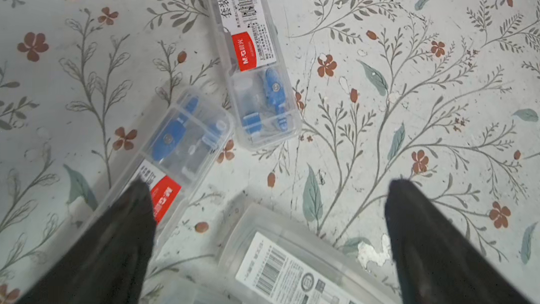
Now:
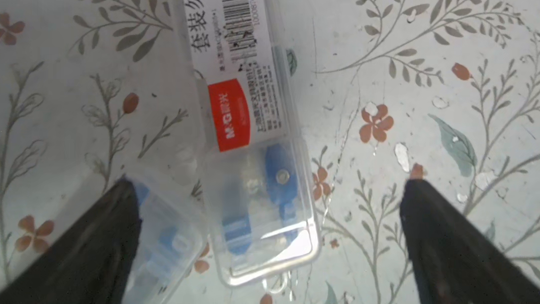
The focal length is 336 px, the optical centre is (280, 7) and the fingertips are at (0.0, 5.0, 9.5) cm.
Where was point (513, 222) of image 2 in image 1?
[415, 123]
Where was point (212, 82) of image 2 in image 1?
[233, 33]
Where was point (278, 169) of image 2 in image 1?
[273, 83]
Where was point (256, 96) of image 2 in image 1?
[258, 40]
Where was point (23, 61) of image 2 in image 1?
[117, 34]
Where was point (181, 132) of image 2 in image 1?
[213, 73]
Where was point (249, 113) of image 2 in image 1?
[255, 50]
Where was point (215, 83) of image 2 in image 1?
[235, 34]
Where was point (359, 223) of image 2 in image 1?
[323, 125]
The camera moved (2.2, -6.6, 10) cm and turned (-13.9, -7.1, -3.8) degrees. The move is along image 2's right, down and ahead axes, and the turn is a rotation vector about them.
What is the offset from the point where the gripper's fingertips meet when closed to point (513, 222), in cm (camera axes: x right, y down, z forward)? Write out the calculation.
In image 1: (415, 123)
Lens distortion: small
Without the rotation = (415, 123) rotated by (13.9, 7.1, 3.8) degrees = (451, 51)
Shift in y = 51 − 222 = -171 px
Pixels from centre = 51 − 7 = 44 px
Depth = (focal length × move down − pixels from centre × move ahead) / shift = (336 × (-6.6) − 44 × 10) / (-171) = (-2217.6 − 440) / (-171) = -2657.6 / (-171) = 15.5 cm
Right of the camera ≈ 10.9 cm
Down from the camera ≈ 9.3 cm
From the fingertips = (right, down, depth) − fingertips = (10.9, 9.3, 15.5) − (0.0, 5.0, 9.5) = (10.9, 4.3, 6.0) cm
Would the fingertips close on that exact spot? no
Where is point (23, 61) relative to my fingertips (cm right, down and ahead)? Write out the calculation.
In image 1: (117, 34)
Lens distortion: small
Without the rotation = (117, 34) rotated by (13.9, 7.1, 3.8) degrees = (165, -57)
Shift in x = 165 − 23 = 142 px
Pixels from centre = 165 − 280 = -115 px
Depth = (focal length × move right − pixels from centre × move ahead) / shift = (336 × 2.2 − (-115) × 10) / 142 = (739.2 − (-1150)) / 142 = 1889.2 / 142 = 13.3 cm
Right of the camera = (x − centre x) × depth / focal length = (23 − 280) × 13.3 / 336 = -10.2 cm
Down from the camera = (y − centre y) × depth / focal length = (61 − 7) × 13.3 / 336 = 2.1 cm
From the fingertips = (right, down, depth) − fingertips = (-10.2, 2.1, 13.3) − (0.0, 5.0, 9.5) = (-10.2, -2.9, 3.8) cm
Would the fingertips close on that exact spot? no
